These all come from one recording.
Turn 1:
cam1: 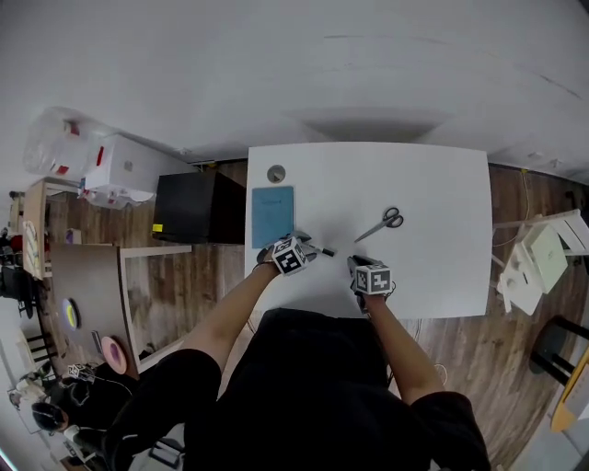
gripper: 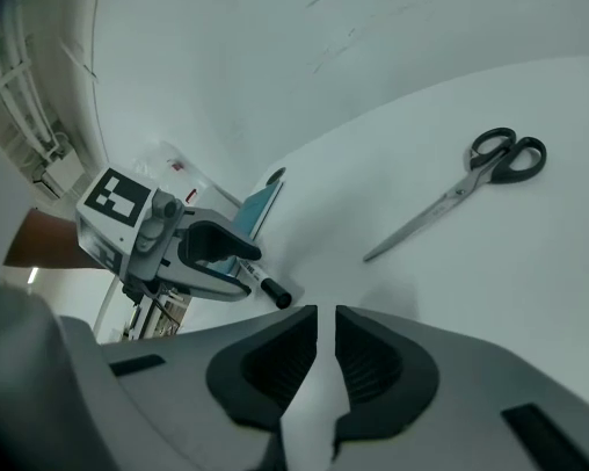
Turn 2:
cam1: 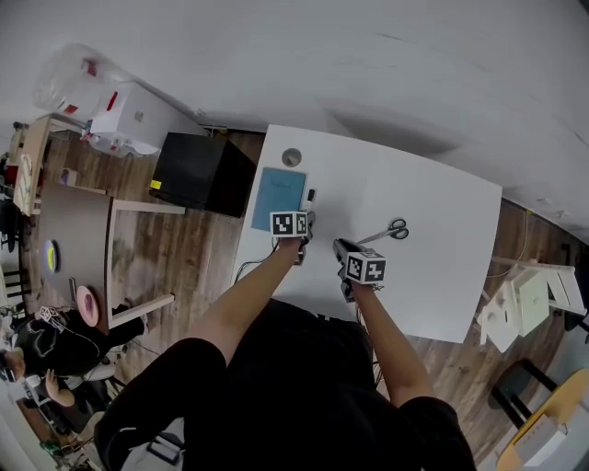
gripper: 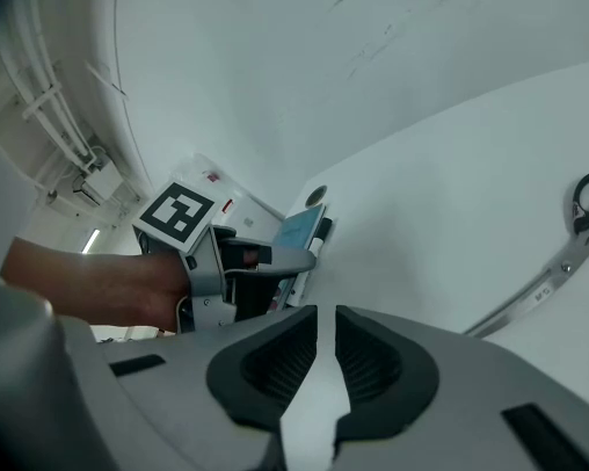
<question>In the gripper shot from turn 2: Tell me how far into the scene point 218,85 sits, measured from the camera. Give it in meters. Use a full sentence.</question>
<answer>The picture puts point 218,85 at a depth of 0.556 metres.</answer>
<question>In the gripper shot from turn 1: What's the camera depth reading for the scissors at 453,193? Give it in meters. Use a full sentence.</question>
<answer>The scissors at 453,193 lie at roughly 0.100 metres from the camera.</answer>
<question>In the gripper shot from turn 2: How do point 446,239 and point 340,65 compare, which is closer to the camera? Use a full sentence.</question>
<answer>The nearer to the camera, of point 446,239 and point 340,65, is point 446,239.</answer>
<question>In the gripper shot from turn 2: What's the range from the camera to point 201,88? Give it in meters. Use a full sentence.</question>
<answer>The range from the camera to point 201,88 is 0.601 metres.</answer>
